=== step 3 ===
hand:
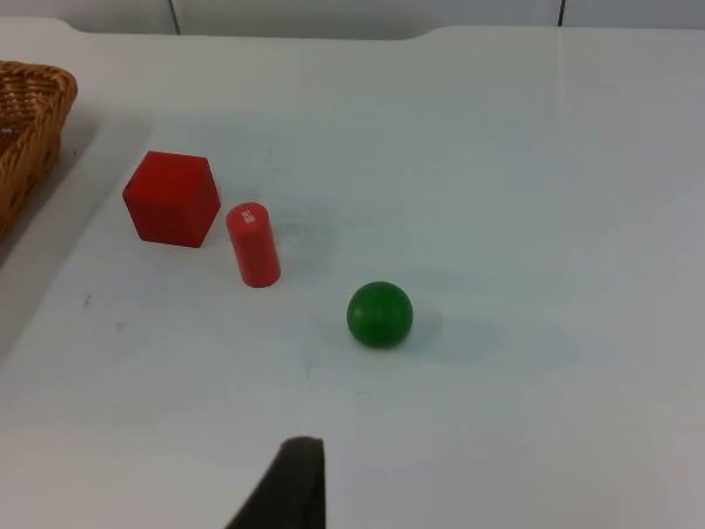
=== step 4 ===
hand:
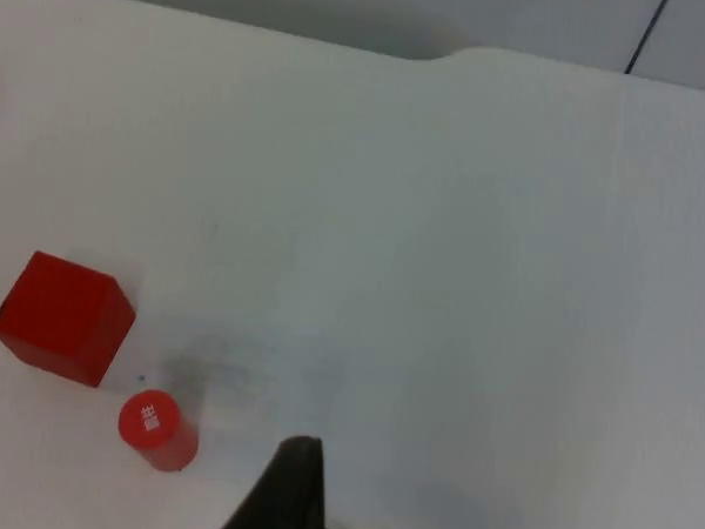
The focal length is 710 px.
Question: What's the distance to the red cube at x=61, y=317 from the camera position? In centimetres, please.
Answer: 37.5

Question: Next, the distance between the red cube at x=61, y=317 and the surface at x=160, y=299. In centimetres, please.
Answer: 7.4

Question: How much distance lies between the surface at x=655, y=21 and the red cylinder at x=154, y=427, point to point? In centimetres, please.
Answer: 43.6

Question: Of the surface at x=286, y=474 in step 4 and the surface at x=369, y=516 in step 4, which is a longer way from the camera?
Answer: surface at x=369, y=516 in step 4

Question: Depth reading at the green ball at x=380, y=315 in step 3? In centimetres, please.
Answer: 45.2

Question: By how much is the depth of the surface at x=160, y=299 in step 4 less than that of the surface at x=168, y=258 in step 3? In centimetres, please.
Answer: 10.1

